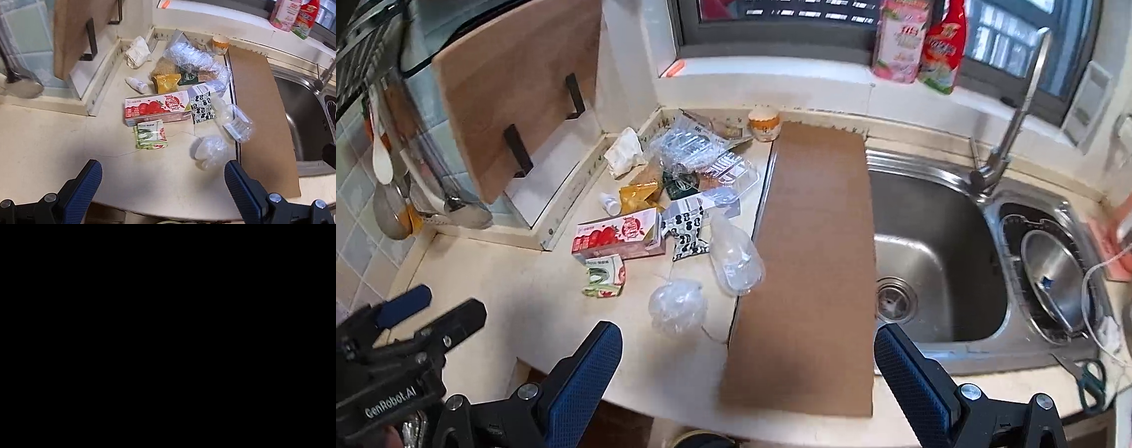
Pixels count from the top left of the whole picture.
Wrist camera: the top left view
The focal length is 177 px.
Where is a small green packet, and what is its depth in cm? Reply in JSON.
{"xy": [150, 134], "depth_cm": 37.5}
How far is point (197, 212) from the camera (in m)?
0.294
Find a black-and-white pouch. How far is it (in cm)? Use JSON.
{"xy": [201, 105], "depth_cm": 41.1}
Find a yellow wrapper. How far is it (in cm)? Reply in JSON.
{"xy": [165, 82], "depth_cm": 40.9}
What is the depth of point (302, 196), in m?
0.304
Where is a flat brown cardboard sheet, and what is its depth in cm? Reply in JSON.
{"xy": [260, 115], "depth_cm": 43.7}
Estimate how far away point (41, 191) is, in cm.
28.6
